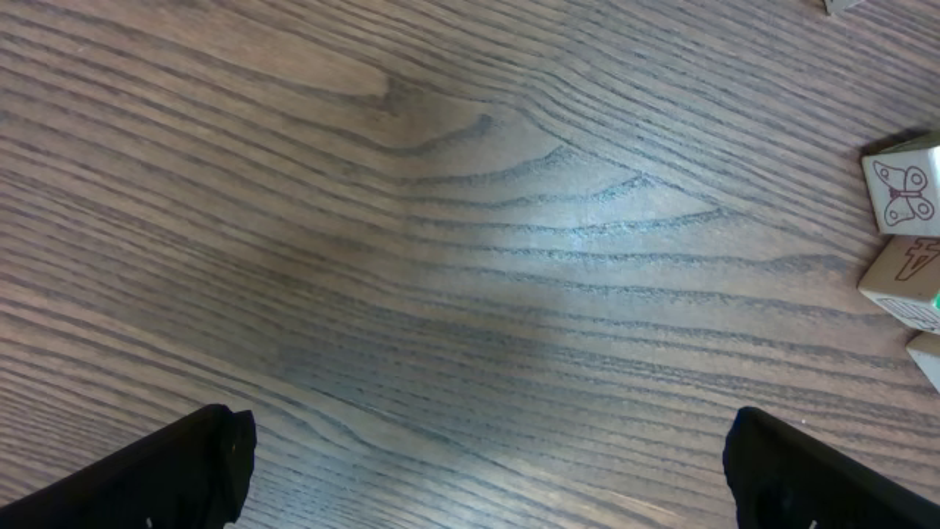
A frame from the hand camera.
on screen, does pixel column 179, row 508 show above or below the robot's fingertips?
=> Below.
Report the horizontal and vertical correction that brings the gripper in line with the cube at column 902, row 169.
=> Right by 14.9 centimetres, up by 3.1 centimetres.
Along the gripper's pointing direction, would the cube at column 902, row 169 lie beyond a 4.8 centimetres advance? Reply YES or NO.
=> YES.
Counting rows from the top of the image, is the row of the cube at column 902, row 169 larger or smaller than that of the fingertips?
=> Smaller.
